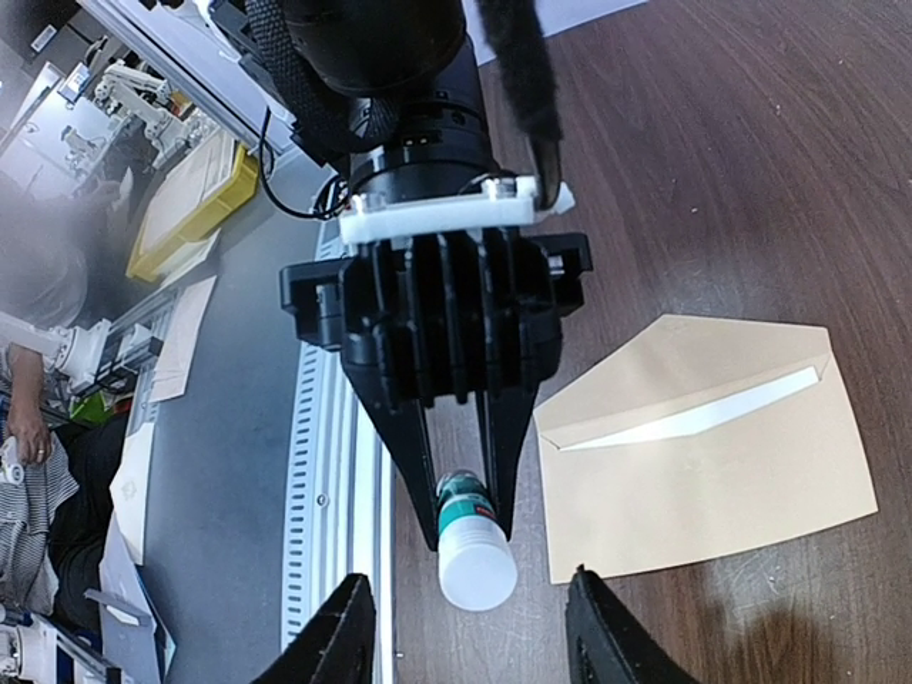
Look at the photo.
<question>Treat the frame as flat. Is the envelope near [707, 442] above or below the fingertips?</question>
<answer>above</answer>
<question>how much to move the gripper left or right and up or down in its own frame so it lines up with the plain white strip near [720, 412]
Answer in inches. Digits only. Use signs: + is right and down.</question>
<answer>7, 3</answer>
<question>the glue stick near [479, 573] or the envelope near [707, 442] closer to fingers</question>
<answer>glue stick</answer>
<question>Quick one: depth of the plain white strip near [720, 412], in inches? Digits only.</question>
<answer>11</answer>
